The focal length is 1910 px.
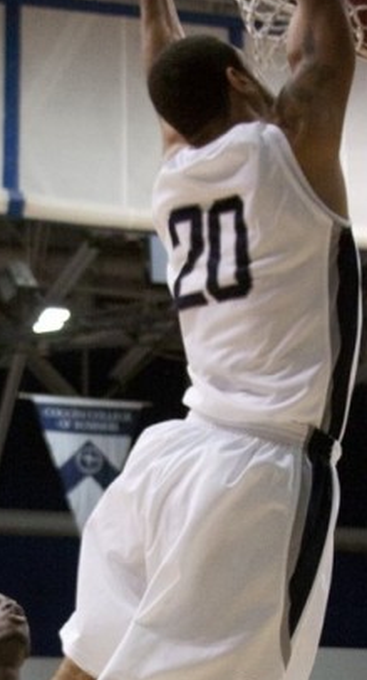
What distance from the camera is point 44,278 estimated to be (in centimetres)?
2464

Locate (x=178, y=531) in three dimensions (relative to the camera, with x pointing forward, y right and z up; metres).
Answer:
(3.64, -0.01, -0.37)

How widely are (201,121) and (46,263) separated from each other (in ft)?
67.4

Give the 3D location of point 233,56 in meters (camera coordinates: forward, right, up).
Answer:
(4.09, 0.11, 0.60)

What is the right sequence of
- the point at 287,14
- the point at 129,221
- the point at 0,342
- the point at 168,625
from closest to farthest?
1. the point at 168,625
2. the point at 287,14
3. the point at 129,221
4. the point at 0,342

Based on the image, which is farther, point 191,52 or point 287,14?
point 287,14

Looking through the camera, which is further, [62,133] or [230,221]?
[62,133]

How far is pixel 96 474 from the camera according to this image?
747 inches

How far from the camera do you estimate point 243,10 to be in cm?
597

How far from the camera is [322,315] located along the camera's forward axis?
395 centimetres

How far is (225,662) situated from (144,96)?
1117cm

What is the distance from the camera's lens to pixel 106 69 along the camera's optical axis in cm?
1466

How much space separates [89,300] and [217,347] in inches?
875

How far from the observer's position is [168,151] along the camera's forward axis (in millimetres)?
4271

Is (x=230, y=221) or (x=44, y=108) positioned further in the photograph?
(x=44, y=108)

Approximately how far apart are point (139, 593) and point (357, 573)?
80.5 ft

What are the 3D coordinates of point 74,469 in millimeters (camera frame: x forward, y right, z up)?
(18822, -1076, -1282)

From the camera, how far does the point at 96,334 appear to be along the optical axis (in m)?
23.6

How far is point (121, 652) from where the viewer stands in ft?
11.7

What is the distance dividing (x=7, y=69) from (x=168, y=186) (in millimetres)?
10442

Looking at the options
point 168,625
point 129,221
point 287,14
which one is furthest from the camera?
point 129,221

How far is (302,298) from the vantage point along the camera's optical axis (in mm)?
3933

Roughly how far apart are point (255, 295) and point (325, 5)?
64 cm
